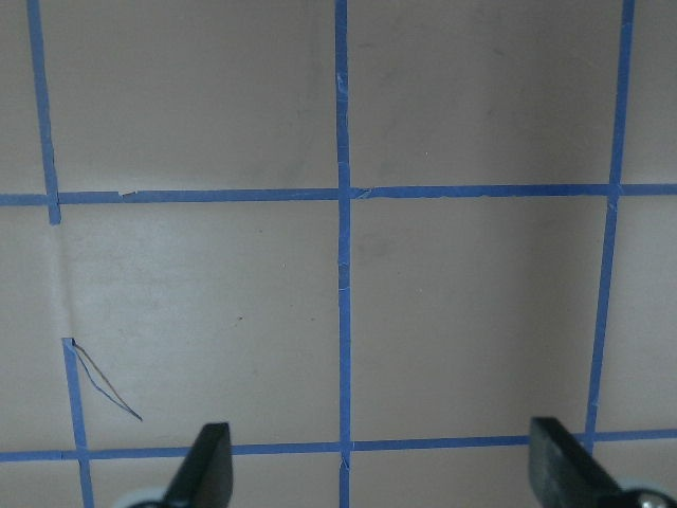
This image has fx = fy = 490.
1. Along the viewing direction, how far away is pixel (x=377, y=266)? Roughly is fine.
It's 44 cm away.
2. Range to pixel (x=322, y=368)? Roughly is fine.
Its depth is about 45 cm.
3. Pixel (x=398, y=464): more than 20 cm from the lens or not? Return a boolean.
True
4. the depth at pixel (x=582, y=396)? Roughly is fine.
Roughly 47 cm.
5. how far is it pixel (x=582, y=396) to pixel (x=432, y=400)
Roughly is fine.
roughly 15 cm
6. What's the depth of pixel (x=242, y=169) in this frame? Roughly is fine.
It's 42 cm away.
